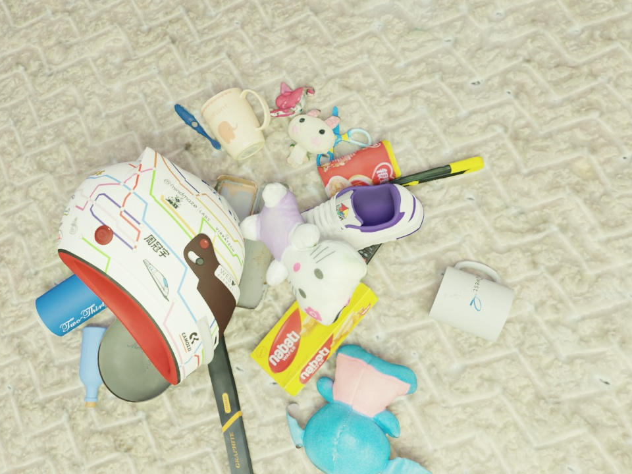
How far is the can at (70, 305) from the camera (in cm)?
103.5
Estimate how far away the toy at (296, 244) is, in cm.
89.6
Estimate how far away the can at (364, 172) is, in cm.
98.3
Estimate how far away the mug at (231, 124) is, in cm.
103.6
